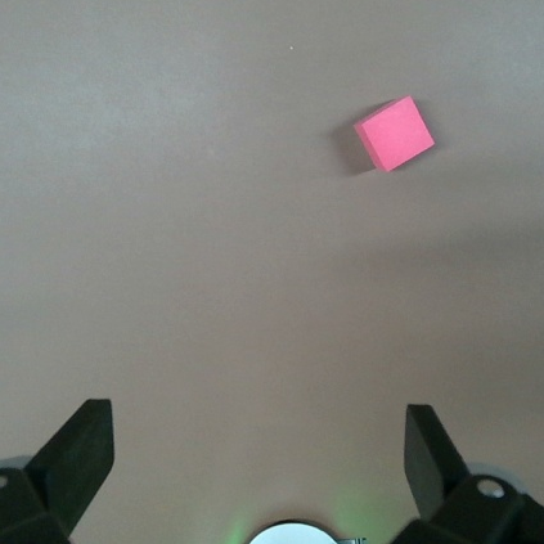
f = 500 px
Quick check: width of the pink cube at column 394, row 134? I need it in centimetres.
6.5 cm
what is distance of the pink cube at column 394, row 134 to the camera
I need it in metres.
0.529 m
